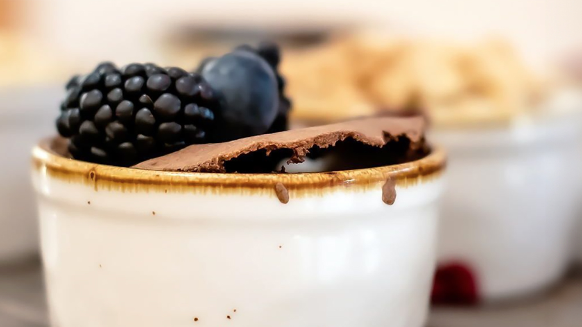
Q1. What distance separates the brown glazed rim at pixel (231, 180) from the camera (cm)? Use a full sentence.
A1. The depth of the brown glazed rim at pixel (231, 180) is 22.8 cm.

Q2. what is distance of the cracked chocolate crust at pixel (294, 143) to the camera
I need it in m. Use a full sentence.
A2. The cracked chocolate crust at pixel (294, 143) has a depth from the camera of 0.230 m.

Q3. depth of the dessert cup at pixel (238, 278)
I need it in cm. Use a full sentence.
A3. Looking through the camera, the dessert cup at pixel (238, 278) is about 23.2 cm away.

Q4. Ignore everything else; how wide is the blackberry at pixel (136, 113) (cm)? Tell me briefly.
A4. For the blackberry at pixel (136, 113), the width is 1.9 cm.

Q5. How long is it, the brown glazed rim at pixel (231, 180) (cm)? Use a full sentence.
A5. Physically, the brown glazed rim at pixel (231, 180) is about 7.7 cm in length.

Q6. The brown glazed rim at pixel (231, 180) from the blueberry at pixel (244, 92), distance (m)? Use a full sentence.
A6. The estimated distance from the blueberry at pixel (244, 92) to the brown glazed rim at pixel (231, 180) is 0.025 m.

